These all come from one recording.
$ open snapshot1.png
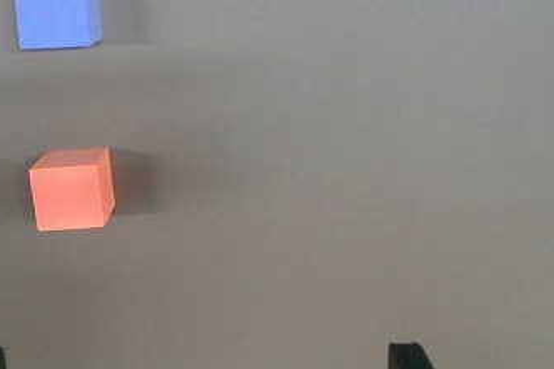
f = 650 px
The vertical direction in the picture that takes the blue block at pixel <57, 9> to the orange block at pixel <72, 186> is down.
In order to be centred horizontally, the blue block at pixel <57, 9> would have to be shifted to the right.
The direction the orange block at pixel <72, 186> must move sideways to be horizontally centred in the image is right.
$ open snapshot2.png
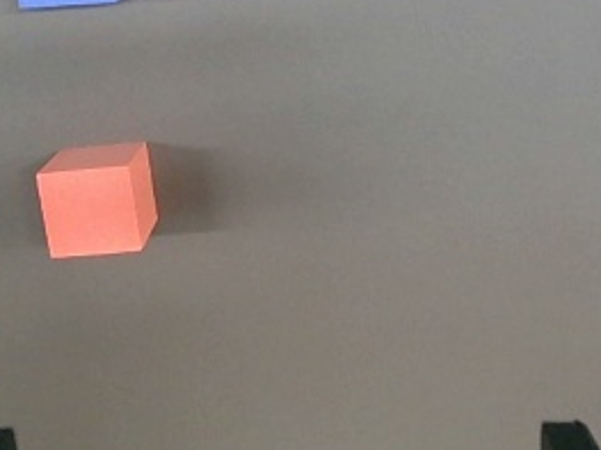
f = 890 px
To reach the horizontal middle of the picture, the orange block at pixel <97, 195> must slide right.
